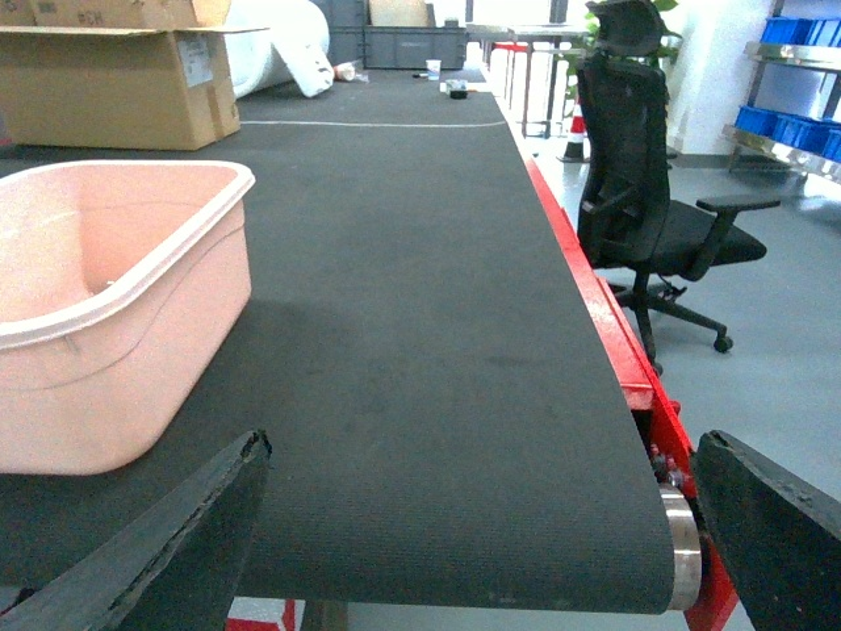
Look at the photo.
Query: For alignment with the box at (x=104, y=303), would you move the gripper left or right?
Result: For the box at (x=104, y=303), it's left.
Query: In the direction the gripper is pointing, how far off is the box at (x=104, y=303), in centimeters?
Result: About 18.1 centimeters along the axis.
